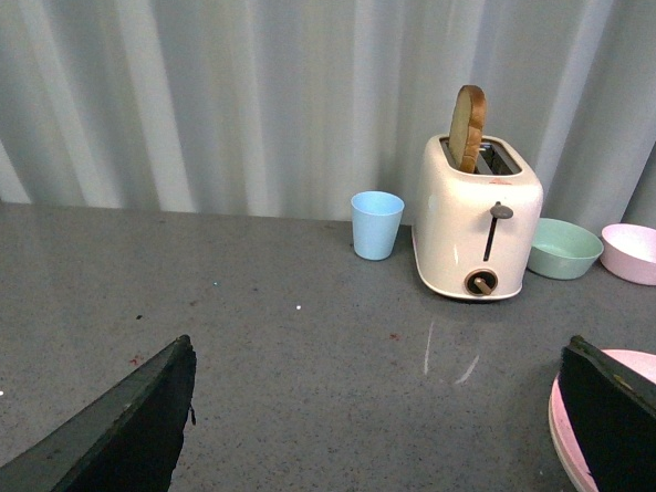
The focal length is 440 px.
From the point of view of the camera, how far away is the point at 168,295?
579 mm

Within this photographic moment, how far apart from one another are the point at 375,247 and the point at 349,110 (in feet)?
0.70

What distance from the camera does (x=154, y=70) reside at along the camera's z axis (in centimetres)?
66.2

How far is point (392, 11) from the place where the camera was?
0.62m

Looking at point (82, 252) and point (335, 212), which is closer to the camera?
point (82, 252)

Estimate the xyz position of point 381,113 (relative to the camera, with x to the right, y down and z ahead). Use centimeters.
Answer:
(8.3, -20.7, 69.4)

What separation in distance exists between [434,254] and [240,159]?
0.37 m

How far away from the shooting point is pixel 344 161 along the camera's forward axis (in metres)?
0.72

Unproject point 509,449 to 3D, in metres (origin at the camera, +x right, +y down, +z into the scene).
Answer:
(0.165, 0.185, 0.390)

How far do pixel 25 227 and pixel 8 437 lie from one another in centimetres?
45.3

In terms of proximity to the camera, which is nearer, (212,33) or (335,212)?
(212,33)

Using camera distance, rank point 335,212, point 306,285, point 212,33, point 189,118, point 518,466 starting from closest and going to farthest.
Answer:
point 518,466, point 306,285, point 212,33, point 189,118, point 335,212

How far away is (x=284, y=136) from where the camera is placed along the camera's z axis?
2.381 ft

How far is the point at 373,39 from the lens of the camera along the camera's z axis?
2.057 ft

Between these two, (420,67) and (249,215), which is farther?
(249,215)

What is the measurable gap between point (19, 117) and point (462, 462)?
82.0 cm

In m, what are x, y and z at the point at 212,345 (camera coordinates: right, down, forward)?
(-0.130, 0.113, 0.498)

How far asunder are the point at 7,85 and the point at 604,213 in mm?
991

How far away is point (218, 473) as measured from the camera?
36.3cm

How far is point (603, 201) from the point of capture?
72.8cm

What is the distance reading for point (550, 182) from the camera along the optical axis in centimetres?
74.4

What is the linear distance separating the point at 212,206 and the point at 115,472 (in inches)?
30.05

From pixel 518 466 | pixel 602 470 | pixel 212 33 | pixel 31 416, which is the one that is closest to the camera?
pixel 602 470
